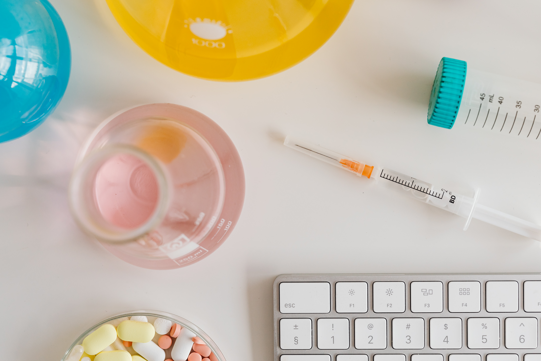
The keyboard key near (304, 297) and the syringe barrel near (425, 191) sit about 82 mm from each other.
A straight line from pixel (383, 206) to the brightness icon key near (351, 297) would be 50 mm long.
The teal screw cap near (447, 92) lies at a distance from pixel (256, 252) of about 122 mm.
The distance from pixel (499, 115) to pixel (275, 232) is 127 mm.
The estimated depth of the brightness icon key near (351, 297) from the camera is 232 mm.
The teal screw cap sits 213 mm from the camera.
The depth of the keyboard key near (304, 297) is 232 mm.
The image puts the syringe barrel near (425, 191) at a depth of 233 mm.
